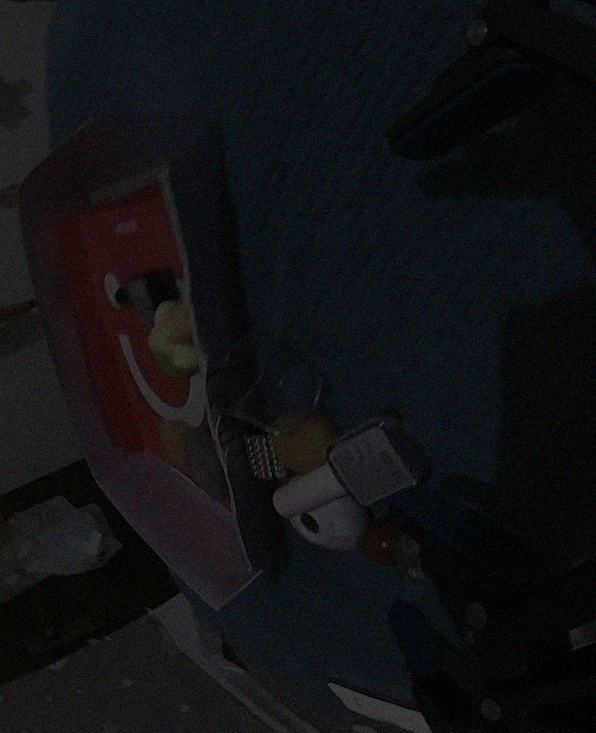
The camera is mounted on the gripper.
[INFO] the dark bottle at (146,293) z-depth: 0.24 metres
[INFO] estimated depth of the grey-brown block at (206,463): 0.27 metres
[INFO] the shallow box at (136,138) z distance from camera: 0.14 metres
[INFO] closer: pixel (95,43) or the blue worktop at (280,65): The blue worktop at (280,65)
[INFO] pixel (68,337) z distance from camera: 0.34 metres
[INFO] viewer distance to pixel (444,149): 0.10 metres
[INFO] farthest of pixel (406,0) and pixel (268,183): Pixel (268,183)
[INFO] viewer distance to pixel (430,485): 0.17 metres
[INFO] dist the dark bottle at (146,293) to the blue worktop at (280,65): 0.16 metres
